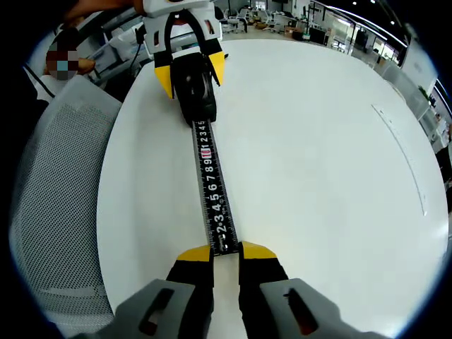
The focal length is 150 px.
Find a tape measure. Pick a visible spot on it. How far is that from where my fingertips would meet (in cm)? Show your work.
Where the fingertips would meet: at (232, 243), depth ≈ 12.5 cm
Tape measure: at (219, 220), depth ≈ 11.8 cm
Forward = object depth − fingertip depth = 11.8 − 12.5 = -0.7 cm
Right of the fingertips ≈ -1.2 cm
Down from the fingertips ≈ -2.5 cm
Total distance = √(forward² + right² + down²) = √((-0.7)² + (-1.2)² + (-2.5)²) = 2.9 cm
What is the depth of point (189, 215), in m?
0.142
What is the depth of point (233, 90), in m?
0.223
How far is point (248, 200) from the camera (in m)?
0.143
